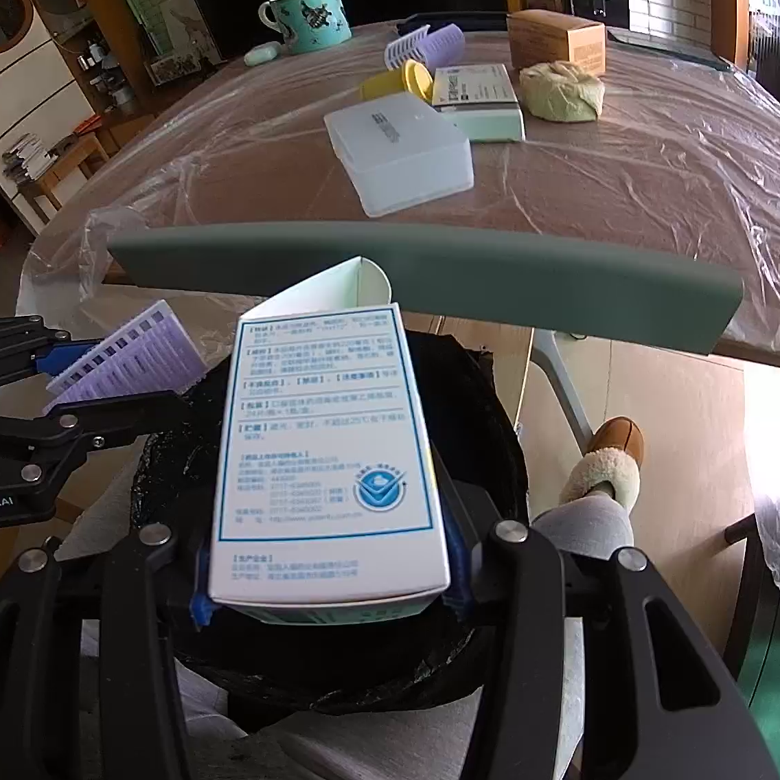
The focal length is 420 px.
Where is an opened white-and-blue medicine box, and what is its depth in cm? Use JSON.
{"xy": [327, 440], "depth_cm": 8.8}
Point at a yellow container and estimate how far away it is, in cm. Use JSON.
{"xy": [399, 83], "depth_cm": 21.6}
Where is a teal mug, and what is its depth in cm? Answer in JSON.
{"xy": [310, 18], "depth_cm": 37.2}
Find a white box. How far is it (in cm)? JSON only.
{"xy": [399, 158], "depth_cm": 16.2}
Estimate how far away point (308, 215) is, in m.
0.198
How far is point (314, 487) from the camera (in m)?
0.081
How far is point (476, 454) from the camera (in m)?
0.210
